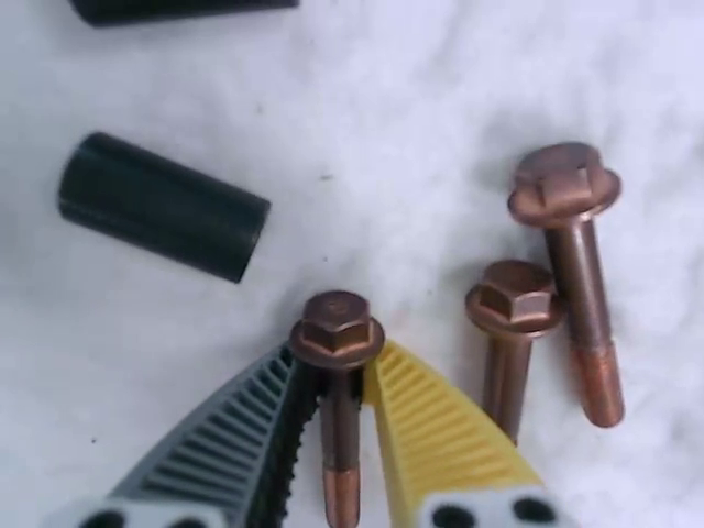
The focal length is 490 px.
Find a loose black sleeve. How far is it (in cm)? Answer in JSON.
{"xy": [163, 208], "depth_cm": 10.6}
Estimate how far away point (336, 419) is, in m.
0.122
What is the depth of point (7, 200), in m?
0.112
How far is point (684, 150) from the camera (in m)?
0.112
